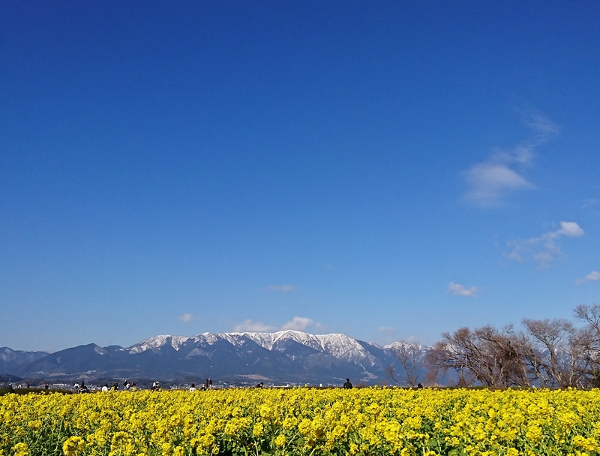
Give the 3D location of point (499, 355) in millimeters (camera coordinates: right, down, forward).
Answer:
(27301, 17415, 68625)

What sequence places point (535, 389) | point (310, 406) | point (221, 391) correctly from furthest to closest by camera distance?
point (535, 389) > point (221, 391) > point (310, 406)

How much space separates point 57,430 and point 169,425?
523 cm

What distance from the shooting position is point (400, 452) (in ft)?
20.9

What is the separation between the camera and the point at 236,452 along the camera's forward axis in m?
7.78

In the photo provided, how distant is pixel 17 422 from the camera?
11.7 meters

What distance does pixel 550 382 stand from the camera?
65188 millimetres

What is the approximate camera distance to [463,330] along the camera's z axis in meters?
72.4

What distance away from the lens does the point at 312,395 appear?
17.2 meters

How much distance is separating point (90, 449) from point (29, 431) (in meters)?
3.54

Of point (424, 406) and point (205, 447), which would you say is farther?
point (424, 406)

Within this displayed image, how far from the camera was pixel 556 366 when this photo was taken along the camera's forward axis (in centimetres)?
6372

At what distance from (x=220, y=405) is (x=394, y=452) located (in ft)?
24.5

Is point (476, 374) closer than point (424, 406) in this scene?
No

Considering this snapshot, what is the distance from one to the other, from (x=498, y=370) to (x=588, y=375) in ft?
36.9

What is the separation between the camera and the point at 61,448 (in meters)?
9.59

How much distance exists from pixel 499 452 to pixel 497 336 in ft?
223

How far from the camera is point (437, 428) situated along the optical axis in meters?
9.48

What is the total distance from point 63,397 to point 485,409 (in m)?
14.9

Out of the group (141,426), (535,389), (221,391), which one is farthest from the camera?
(535,389)

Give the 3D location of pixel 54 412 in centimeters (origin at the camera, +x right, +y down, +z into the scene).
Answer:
(-654, 489, 1337)

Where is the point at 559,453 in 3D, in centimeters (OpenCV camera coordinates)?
(359, 311, 695)

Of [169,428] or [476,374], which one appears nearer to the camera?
[169,428]
